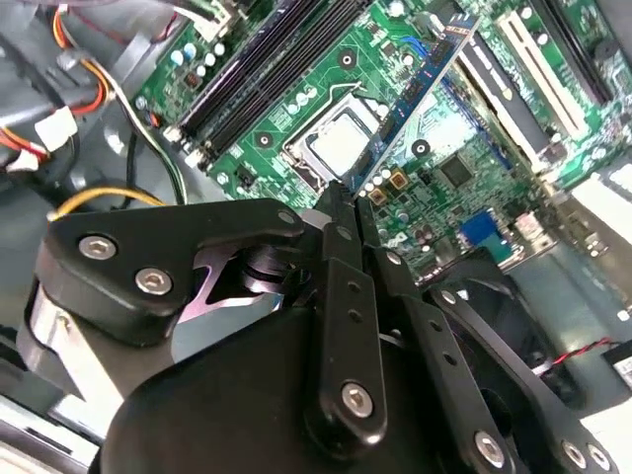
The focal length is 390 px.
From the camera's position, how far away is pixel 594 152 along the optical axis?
0.254 metres

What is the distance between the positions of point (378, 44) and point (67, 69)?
0.181m

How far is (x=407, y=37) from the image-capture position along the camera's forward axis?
0.750ft

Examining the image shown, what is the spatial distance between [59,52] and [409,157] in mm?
228

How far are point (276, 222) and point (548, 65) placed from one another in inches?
7.99

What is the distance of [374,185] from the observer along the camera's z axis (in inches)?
10.80

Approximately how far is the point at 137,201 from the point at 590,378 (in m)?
0.309

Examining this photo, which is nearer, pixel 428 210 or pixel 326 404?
pixel 326 404

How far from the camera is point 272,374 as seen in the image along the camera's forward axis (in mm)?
71

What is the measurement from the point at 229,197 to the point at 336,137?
0.323ft

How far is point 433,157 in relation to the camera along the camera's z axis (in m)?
0.266

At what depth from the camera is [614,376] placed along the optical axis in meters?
0.156

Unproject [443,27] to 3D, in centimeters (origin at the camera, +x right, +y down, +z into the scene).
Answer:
(5.6, -8.9, 16.7)

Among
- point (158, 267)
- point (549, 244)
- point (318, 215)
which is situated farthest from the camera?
point (549, 244)

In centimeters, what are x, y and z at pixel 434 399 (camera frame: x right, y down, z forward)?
(2.3, 3.2, 7.5)

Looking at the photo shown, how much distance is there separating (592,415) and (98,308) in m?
0.179

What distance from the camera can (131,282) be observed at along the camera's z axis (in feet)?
0.233

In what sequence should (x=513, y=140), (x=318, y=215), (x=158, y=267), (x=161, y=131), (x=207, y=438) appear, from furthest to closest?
(x=161, y=131) > (x=513, y=140) > (x=318, y=215) > (x=158, y=267) > (x=207, y=438)

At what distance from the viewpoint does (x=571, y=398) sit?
16.1 centimetres

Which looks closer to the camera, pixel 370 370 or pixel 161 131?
pixel 370 370

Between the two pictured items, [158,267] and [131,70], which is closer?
[158,267]

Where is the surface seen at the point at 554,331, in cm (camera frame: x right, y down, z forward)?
(12.5, 5.1, 20.2)

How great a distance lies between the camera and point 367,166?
0.172m
